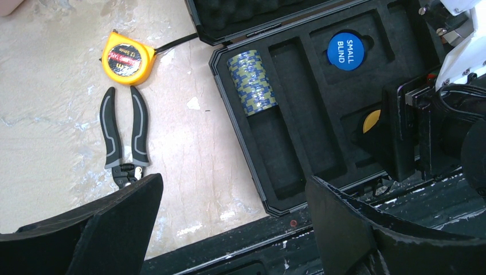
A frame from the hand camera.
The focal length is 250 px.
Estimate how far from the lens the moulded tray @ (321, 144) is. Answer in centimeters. 31.4 centimeters
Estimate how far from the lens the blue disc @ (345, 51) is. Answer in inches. 12.2 inches
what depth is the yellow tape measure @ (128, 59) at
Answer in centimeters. 30.3 centimeters
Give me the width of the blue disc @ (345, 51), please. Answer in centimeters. 4.9 centimeters
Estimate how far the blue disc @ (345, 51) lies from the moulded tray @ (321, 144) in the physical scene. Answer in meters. 0.121 meters
